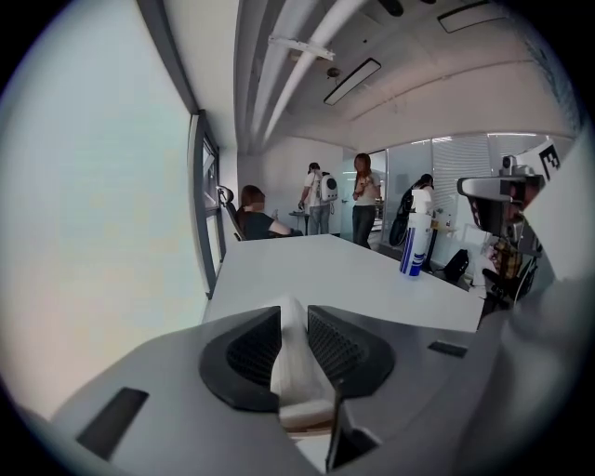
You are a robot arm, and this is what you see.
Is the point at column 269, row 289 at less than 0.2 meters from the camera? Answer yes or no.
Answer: No.
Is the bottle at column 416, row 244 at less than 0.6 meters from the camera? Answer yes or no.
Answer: Yes.
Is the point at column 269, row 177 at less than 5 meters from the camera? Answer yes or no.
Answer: Yes.
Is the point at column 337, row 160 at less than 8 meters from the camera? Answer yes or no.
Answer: Yes.
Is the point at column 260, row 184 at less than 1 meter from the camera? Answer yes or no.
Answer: No.
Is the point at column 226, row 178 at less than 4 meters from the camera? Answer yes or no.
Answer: Yes.
